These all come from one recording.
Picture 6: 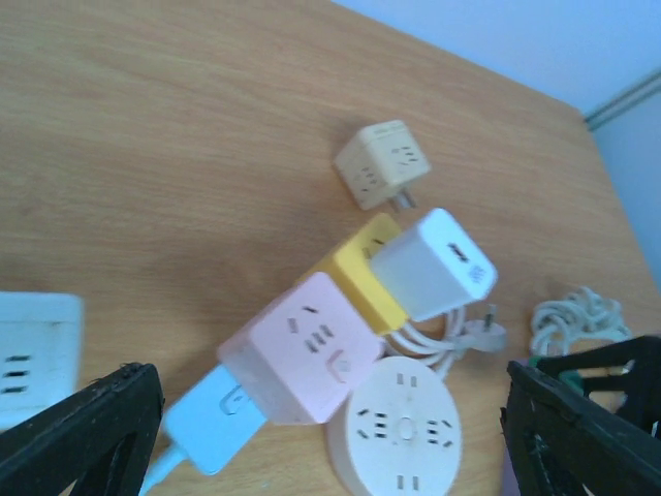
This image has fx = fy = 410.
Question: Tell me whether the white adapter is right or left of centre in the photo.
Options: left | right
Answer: right

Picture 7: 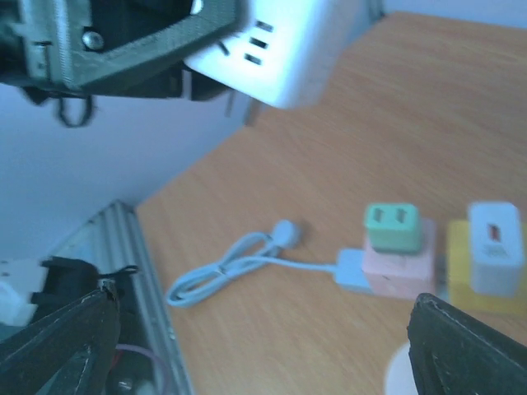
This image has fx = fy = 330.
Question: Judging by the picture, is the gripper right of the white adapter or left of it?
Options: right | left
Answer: left

